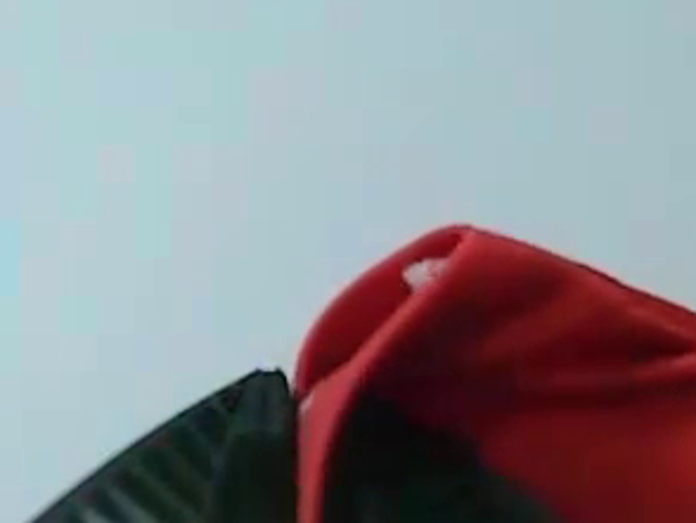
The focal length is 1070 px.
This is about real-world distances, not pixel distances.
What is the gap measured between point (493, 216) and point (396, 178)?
0.06m

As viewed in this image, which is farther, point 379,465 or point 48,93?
point 48,93

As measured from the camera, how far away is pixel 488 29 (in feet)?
2.03

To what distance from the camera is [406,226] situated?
2.008ft

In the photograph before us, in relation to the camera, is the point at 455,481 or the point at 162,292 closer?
the point at 455,481

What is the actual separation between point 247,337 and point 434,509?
1.689 ft

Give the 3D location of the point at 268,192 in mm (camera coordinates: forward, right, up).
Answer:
(628, -47, 40)

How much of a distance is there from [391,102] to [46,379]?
0.857 ft

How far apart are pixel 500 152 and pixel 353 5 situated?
4.96 inches

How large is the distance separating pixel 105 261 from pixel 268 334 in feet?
0.36

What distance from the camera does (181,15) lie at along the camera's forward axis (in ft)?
2.13

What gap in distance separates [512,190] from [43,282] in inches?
11.16

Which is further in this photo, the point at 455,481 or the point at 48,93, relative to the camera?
the point at 48,93

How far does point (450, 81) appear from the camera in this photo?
0.62 meters

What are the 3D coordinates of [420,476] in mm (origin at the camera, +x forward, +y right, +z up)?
(115, 8, -23)

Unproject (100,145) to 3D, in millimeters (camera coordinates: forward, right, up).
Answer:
(647, -150, 70)

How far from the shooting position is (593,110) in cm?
60.3

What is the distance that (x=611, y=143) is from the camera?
1.965 ft

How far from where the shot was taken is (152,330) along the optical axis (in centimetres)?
62.9

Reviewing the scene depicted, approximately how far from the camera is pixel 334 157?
2.047ft

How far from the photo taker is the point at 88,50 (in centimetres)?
65.5
